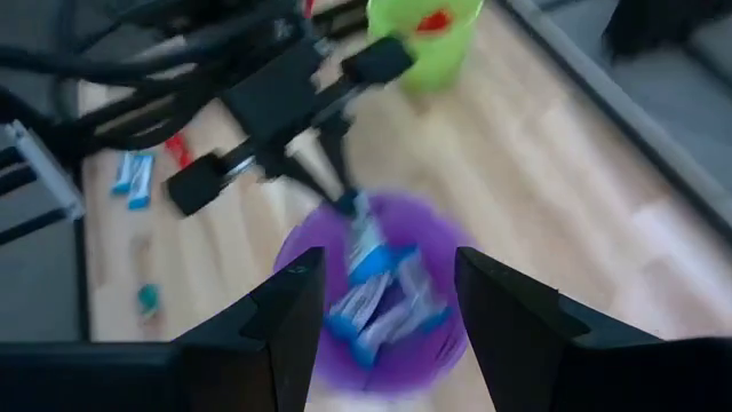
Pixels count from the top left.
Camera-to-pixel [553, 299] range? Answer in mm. 73
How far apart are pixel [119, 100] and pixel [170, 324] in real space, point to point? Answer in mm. 409
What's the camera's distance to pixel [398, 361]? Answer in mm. 392
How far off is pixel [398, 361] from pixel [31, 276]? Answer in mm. 537
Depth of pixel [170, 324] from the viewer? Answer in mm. 467
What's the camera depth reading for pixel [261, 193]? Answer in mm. 527
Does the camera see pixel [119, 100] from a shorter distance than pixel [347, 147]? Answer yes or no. no
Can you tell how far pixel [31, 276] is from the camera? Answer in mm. 530
